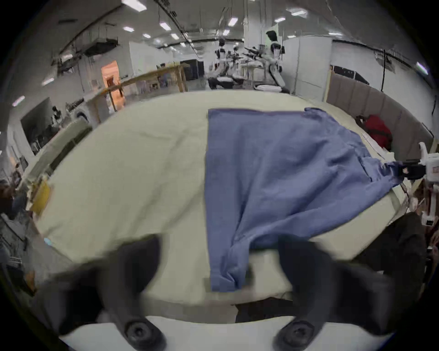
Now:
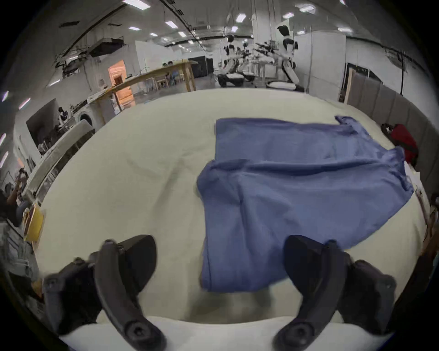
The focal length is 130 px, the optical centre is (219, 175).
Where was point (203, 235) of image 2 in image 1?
[202, 157]
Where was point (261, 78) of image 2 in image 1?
[249, 82]
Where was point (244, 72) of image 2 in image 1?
[234, 75]
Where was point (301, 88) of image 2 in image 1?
[286, 90]
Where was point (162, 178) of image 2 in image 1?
[174, 138]
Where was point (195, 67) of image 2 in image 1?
[187, 70]
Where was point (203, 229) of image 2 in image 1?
[202, 155]
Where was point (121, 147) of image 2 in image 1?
[134, 128]
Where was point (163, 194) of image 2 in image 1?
[176, 144]
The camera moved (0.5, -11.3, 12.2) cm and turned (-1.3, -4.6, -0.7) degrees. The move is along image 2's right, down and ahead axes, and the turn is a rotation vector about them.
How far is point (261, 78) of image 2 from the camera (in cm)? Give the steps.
Same point in image 1: (249, 82)
Lens distortion: too large to triangulate
Estimated depth ≈ 333.0 cm
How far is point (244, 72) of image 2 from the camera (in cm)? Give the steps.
Same point in image 1: (234, 75)
Lens distortion: too large to triangulate
Estimated depth ≈ 350.9 cm
